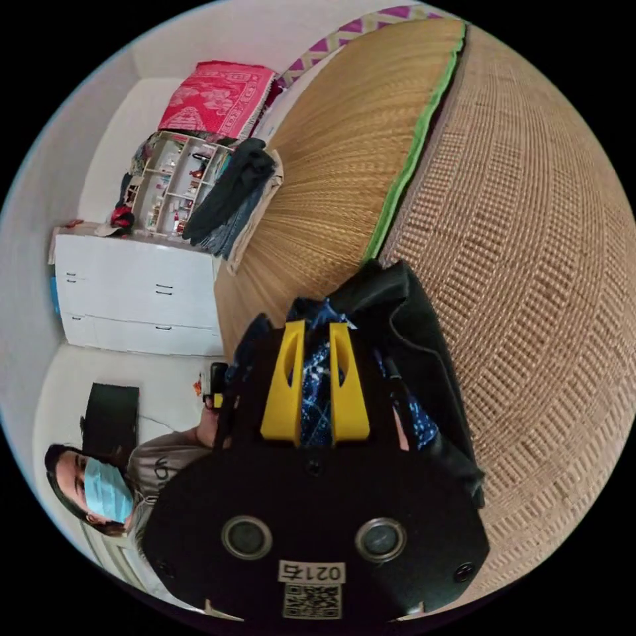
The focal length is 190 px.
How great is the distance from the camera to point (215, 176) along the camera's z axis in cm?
221.3

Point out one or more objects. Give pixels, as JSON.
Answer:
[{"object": "blue long sleeve", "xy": [318, 391]}, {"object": "woven mat", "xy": [530, 265]}, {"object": "shelf", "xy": [175, 181]}, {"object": "black fabric", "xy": [424, 344]}]
